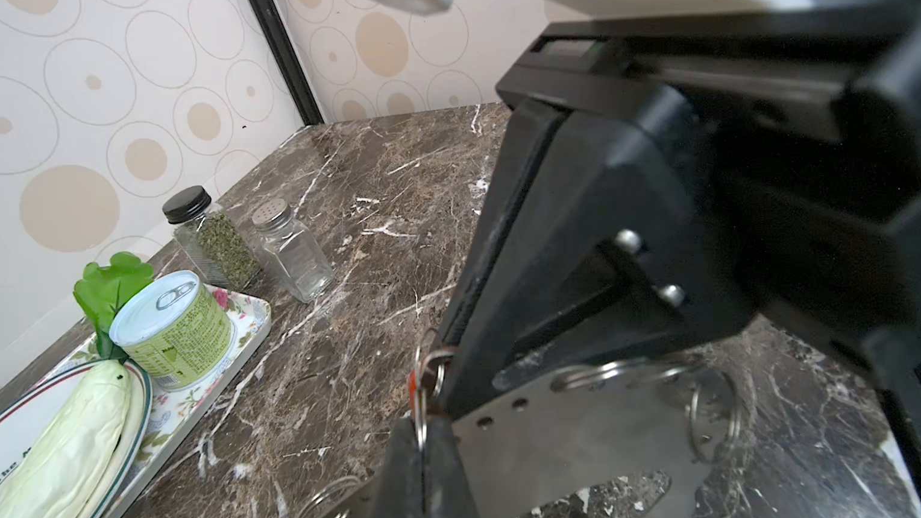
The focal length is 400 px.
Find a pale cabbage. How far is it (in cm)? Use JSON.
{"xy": [40, 503], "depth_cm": 24.9}
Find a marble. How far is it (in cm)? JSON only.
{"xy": [807, 500], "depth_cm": 18.1}
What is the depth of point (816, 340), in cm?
8.5
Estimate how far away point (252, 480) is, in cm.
26.6
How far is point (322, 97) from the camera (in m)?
0.841
